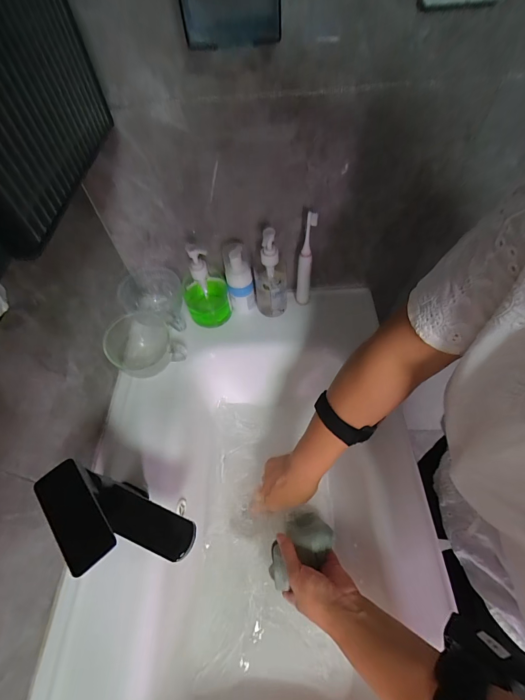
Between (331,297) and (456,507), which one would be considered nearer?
(456,507)

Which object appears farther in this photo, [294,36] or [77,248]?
[77,248]

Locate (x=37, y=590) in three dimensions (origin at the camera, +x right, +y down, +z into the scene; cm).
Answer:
(-25.6, 27.3, 36.4)

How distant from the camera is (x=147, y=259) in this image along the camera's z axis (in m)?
0.590

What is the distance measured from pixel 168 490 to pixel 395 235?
56.6 cm

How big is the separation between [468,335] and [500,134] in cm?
36.4

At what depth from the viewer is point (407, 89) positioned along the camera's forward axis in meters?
0.394

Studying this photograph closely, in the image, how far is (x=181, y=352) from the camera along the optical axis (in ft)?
1.736

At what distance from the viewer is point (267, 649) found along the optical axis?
43.9cm

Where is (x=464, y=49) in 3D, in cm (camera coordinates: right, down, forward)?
(23.0, -34.2, 36.6)

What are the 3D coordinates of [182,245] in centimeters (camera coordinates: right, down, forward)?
(-14.2, -18.6, 57.1)

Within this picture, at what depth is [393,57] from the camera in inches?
14.97

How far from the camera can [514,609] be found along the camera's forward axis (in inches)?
13.50

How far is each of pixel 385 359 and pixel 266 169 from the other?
0.315 meters

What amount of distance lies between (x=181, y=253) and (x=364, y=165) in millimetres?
329

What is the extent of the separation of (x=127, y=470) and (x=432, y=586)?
439mm

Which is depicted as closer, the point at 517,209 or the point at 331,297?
the point at 517,209

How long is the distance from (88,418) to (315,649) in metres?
0.447

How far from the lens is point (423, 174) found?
483 mm

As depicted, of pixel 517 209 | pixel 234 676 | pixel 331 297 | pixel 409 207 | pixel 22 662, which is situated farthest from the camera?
pixel 331 297

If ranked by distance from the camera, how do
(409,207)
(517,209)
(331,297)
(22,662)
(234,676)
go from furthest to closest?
(331,297) > (409,207) > (234,676) > (22,662) > (517,209)

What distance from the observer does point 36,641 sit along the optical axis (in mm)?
361

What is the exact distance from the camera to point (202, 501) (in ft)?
1.792
